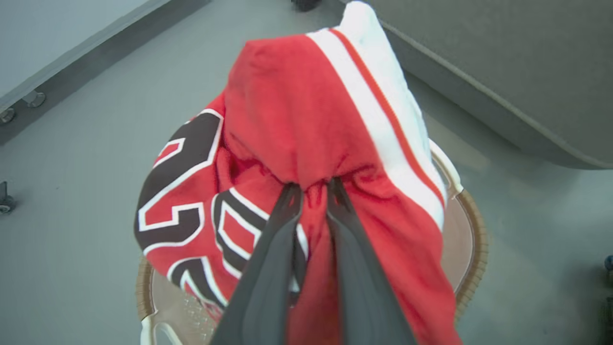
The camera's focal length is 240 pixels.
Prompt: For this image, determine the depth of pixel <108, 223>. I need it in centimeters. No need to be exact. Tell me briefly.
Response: Pixel <108, 223> is at a depth of 39 centimeters.

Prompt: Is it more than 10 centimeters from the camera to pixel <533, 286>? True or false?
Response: True.

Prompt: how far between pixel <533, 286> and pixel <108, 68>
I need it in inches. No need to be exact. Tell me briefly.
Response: Straight-line distance, pixel <533, 286> to pixel <108, 68>: 35 inches.

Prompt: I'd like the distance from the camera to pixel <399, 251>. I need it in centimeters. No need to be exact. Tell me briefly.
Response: Seen from the camera, pixel <399, 251> lies at a depth of 9 centimeters.

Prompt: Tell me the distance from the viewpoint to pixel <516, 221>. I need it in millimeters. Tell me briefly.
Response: The camera sees pixel <516, 221> at a depth of 364 millimeters.

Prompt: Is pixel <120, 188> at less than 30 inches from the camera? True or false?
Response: True.

